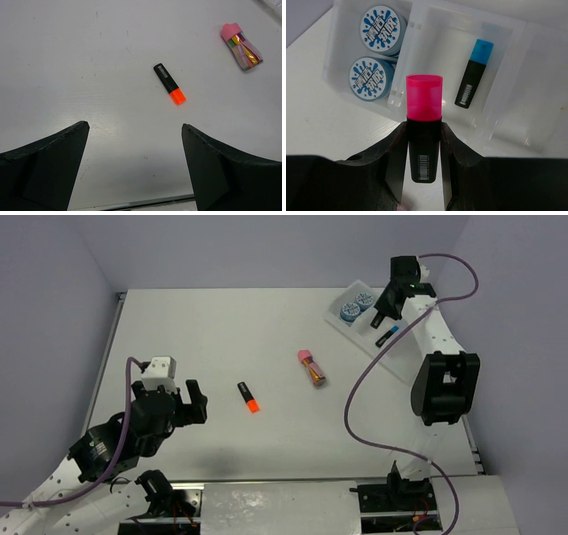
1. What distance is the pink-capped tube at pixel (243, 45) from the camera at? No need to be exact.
Around 41 centimetres
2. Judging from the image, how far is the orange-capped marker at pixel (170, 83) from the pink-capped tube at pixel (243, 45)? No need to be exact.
Around 21 centimetres
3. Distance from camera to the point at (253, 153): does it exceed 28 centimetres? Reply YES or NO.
YES
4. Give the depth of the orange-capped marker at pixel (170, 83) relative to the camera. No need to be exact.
Around 39 centimetres
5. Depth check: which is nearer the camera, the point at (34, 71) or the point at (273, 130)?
The point at (34, 71)
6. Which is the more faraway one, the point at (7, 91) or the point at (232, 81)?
The point at (232, 81)
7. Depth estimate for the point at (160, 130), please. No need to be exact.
Around 38 centimetres
